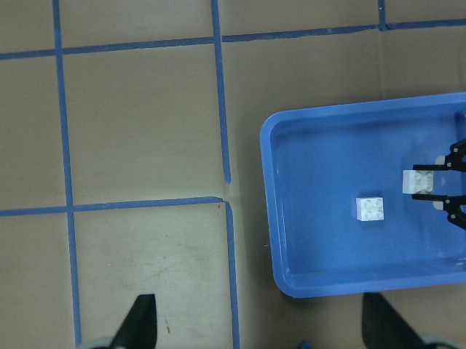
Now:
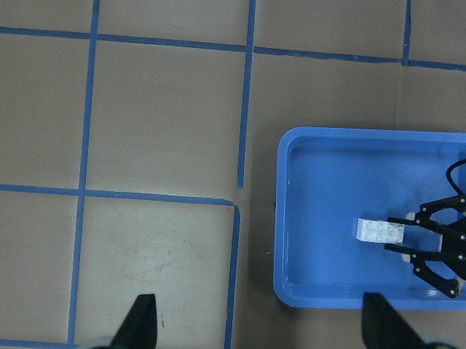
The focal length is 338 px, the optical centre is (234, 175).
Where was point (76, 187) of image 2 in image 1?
[64, 204]
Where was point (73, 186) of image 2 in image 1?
[61, 203]
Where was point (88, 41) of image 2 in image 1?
[54, 57]
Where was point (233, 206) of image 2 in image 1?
[223, 203]
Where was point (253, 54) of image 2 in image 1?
[222, 43]
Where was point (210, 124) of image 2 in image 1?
[188, 122]
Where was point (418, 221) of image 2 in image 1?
moved
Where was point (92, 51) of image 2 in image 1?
[60, 66]
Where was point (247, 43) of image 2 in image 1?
[214, 33]
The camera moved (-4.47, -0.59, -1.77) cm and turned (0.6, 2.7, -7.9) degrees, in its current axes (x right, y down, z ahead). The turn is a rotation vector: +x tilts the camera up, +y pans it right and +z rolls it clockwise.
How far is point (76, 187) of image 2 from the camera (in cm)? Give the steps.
Same point in image 1: (64, 204)
Lens distortion: small
With the camera's turn undone = (64, 204) rotated by (-0.6, -2.7, 7.9) degrees = (41, 183)
Parallax in x = 41 - 76 = -35 px
Pixels from centre = 41 - 234 = -193 px
Depth = (focal length * move right - pixels from centre * move ahead) / parallax = (338 * (-4.47) - (-193) * (-1.77)) / (-35) = (-1510.86 - 341.61) / (-35) = -1852.47 / (-35) = 52.9 cm
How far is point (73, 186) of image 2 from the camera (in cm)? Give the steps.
Same point in image 1: (61, 203)
Lens distortion: small
With the camera's turn undone = (61, 203) rotated by (-0.6, -2.7, 7.9) degrees = (38, 182)
Parallax in x = 38 - 73 = -35 px
Pixels from centre = 38 - 234 = -196 px
Depth = (focal length * move right - pixels from centre * move ahead) / parallax = (338 * (-4.47) - (-196) * (-1.77)) / (-35) = (-1510.86 - 346.92) / (-35) = -1857.78 / (-35) = 53.1 cm
